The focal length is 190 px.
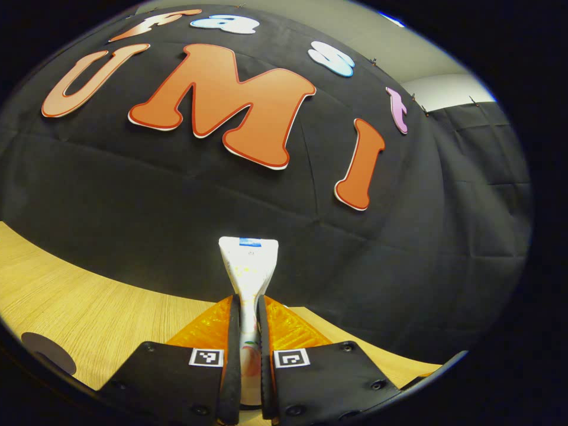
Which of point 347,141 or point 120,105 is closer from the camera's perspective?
point 120,105

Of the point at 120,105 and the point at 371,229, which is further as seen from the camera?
the point at 371,229

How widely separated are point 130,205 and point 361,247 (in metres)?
0.637

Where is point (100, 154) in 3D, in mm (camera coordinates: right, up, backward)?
(-352, 140, -224)

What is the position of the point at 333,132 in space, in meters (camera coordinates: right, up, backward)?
(0.150, 0.255, -0.479)

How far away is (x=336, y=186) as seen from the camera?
1.628ft

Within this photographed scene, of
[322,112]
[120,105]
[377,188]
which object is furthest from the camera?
[377,188]

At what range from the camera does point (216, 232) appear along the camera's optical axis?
0.374 m

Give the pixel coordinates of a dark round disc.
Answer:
[47,352]

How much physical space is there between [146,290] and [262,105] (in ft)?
1.843

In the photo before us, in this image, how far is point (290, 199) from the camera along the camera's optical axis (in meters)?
0.447

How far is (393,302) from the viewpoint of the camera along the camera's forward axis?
550 mm

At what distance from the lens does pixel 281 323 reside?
91 millimetres

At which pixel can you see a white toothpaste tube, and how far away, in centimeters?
(248, 266), 13.3 centimeters

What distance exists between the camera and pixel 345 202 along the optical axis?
0.515m

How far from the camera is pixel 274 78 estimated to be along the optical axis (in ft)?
1.241

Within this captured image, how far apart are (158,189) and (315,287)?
51.0cm

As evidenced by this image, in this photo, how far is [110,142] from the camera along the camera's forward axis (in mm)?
231

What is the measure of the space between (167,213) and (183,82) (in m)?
0.338
